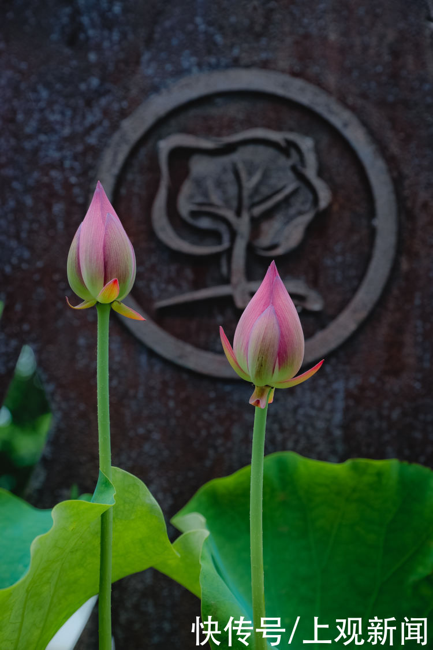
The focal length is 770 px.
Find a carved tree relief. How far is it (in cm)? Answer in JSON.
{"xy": [242, 197], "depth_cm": 98.9}
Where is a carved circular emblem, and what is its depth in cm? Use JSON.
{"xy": [251, 209], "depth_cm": 99.3}
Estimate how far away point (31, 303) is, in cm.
100.6
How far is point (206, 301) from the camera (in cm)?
100.5
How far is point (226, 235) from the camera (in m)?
0.987
